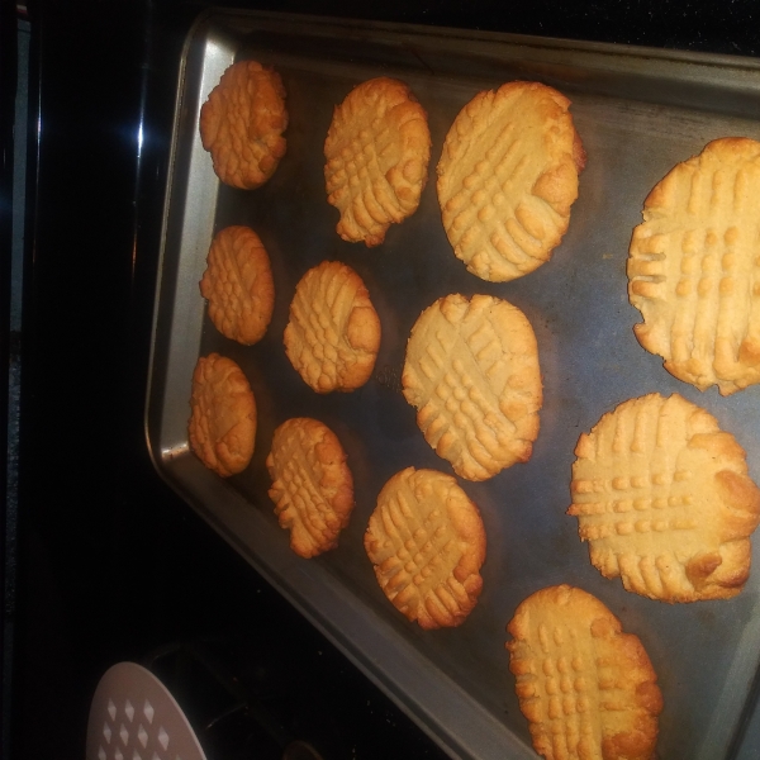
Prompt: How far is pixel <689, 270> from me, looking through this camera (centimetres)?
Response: 35.5 centimetres

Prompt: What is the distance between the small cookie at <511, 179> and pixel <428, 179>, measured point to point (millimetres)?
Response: 44 millimetres

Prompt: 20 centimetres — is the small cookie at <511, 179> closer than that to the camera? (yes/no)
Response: no

